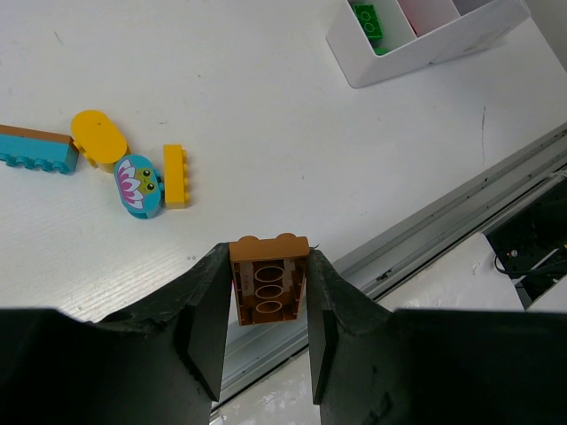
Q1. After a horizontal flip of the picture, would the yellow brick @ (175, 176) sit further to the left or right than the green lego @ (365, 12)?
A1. Right

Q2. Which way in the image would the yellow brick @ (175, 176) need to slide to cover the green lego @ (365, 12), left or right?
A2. Right

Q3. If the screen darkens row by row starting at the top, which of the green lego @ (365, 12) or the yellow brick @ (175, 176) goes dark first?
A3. The green lego

